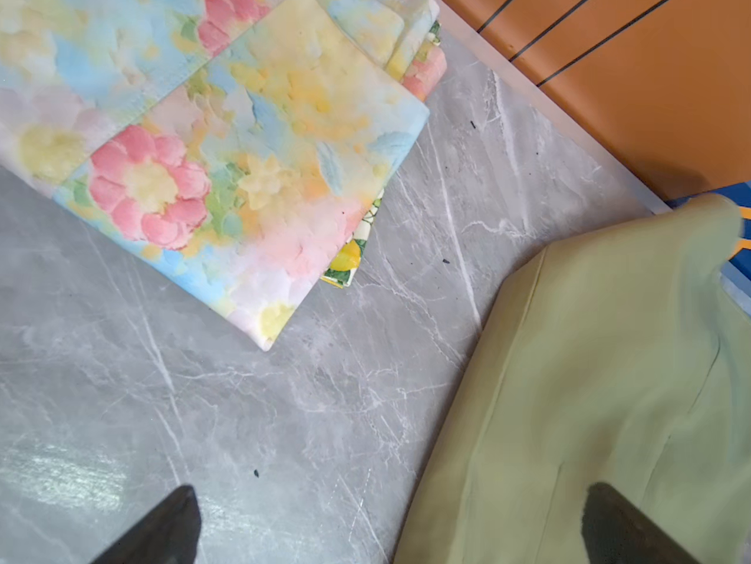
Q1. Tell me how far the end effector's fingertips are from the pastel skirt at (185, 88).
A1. 0.18m

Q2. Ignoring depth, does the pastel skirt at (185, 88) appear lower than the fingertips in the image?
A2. no

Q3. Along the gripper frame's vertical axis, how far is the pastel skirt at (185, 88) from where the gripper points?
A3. 0.08m up

